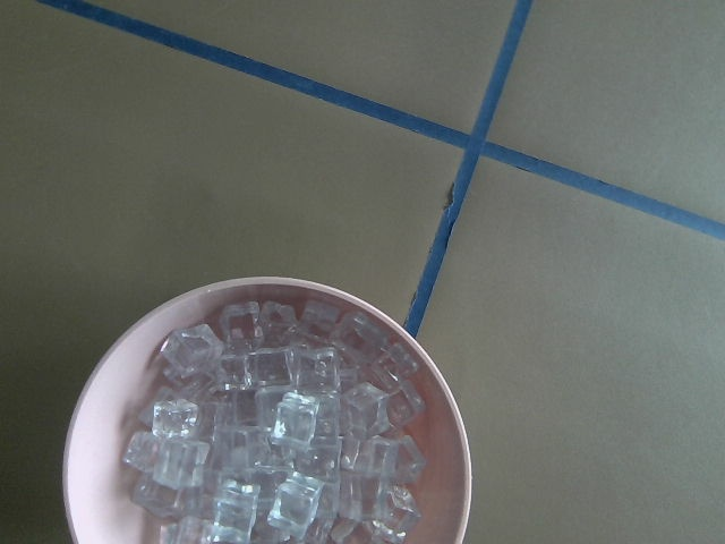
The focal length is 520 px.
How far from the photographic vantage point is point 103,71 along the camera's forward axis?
35.2 cm

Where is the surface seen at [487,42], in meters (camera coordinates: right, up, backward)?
(0.083, 0.153, -0.351)

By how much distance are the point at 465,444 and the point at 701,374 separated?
205 millimetres

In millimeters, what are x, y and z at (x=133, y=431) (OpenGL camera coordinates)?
(-133, -93, -302)

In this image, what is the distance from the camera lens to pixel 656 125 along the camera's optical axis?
35.2 centimetres

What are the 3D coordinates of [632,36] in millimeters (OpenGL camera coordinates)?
(181, 157, -351)

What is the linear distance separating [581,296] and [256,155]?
0.239 metres

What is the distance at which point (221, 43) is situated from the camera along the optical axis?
1.155ft

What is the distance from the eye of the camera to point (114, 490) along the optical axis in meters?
0.290

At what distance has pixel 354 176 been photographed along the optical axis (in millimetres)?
353

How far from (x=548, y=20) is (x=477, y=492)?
322 millimetres

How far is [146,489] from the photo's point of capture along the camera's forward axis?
0.300 metres

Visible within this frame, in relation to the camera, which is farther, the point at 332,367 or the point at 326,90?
the point at 326,90

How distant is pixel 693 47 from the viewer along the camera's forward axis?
13.83 inches

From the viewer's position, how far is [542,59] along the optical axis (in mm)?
351

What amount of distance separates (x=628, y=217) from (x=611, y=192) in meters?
0.020

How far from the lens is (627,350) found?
35.5 cm

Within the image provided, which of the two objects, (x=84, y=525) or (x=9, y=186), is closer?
(x=84, y=525)

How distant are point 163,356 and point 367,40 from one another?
0.241 m

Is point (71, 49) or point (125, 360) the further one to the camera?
point (71, 49)

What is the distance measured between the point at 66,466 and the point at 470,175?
287mm
